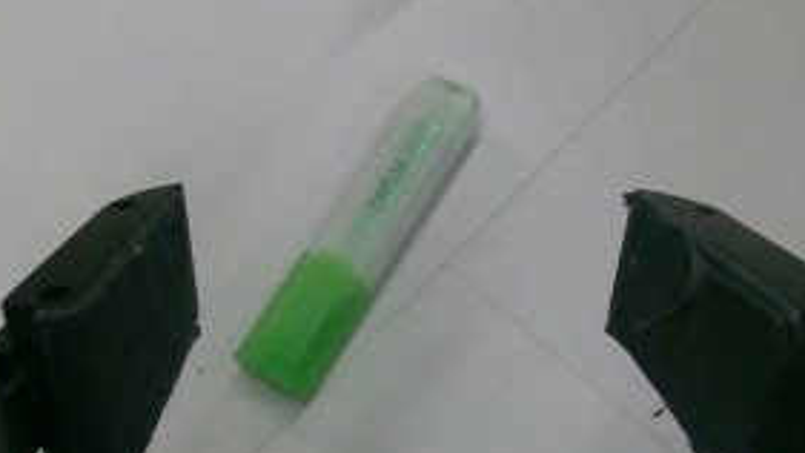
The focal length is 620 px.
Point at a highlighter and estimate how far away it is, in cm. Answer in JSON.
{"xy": [359, 239], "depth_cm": 19.2}
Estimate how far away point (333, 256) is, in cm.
18.9
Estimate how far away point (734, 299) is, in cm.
8.1
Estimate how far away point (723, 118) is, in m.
0.218
